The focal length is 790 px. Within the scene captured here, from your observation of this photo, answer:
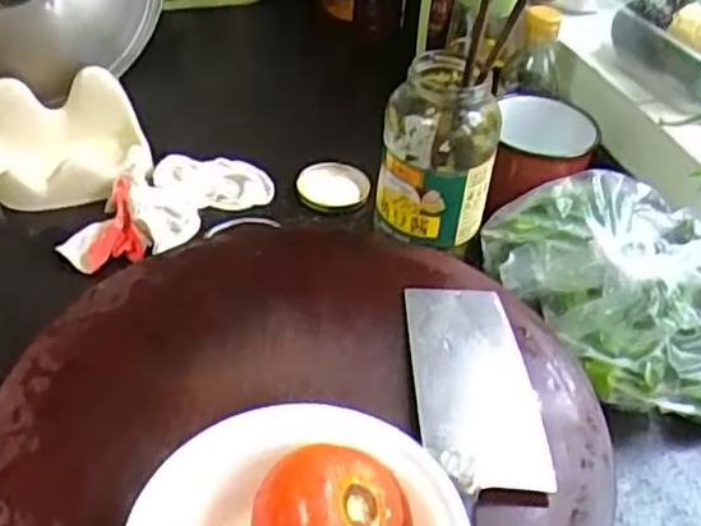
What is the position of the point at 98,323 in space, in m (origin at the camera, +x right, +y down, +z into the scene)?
(-0.166, 0.040, 0.533)

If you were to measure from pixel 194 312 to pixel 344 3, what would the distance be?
601 millimetres

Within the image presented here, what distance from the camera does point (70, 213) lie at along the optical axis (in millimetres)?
679

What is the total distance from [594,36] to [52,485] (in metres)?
0.675

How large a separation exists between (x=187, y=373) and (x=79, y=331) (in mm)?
78

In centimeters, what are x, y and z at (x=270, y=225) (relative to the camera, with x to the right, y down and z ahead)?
(-6.5, -3.1, 64.7)

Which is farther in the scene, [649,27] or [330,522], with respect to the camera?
[649,27]

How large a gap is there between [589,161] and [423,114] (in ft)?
0.519

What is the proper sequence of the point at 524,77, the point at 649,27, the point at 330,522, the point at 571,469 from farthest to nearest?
1. the point at 524,77
2. the point at 649,27
3. the point at 571,469
4. the point at 330,522

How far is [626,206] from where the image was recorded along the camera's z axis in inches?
22.49

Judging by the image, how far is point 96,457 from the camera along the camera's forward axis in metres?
0.455

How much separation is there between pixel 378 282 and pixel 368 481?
0.687ft

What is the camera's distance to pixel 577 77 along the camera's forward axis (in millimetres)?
712

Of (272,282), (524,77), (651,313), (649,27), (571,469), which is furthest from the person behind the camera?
(524,77)

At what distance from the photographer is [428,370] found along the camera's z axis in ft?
1.701

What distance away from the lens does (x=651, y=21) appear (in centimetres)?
65.4

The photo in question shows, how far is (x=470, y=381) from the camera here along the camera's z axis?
0.508 metres

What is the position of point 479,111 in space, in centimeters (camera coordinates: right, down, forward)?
(9.3, -10.9, 56.4)

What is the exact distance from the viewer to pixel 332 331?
549 millimetres

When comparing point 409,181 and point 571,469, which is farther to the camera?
point 409,181

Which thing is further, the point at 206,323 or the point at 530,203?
the point at 530,203

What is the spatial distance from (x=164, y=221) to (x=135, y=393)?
19.0 centimetres

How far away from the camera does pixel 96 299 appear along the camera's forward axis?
1.809 ft
